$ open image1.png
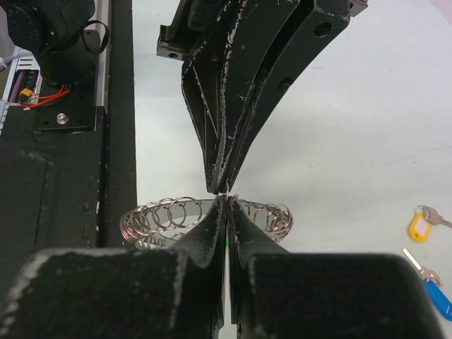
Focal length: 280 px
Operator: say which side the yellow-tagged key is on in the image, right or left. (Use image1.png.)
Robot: Right
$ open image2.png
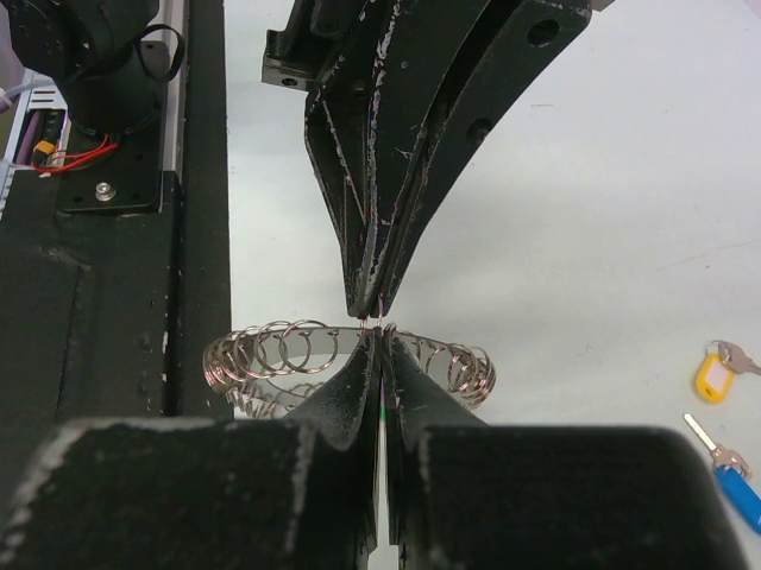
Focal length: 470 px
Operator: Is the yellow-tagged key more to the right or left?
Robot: Right
